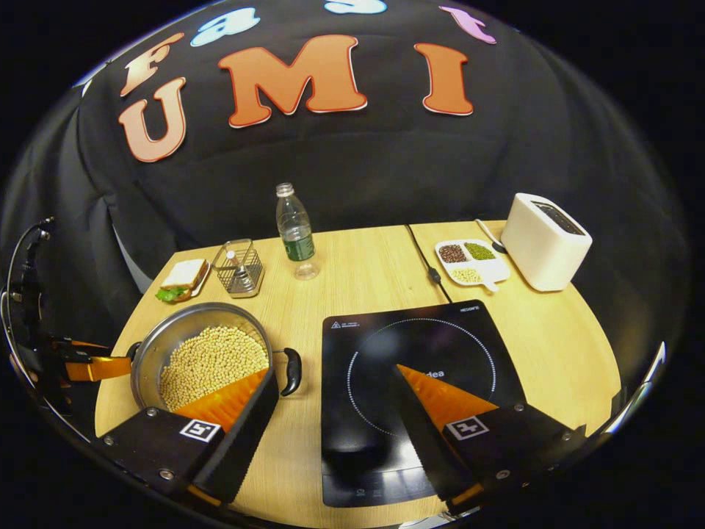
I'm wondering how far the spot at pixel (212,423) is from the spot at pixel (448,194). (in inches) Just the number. 28.4
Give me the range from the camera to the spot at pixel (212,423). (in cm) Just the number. 6.3
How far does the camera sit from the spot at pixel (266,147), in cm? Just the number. 48.1
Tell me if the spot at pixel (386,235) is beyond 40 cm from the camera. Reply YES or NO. YES.
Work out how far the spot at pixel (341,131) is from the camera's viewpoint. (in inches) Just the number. 18.9
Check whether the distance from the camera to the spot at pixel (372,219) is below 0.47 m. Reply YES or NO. NO.
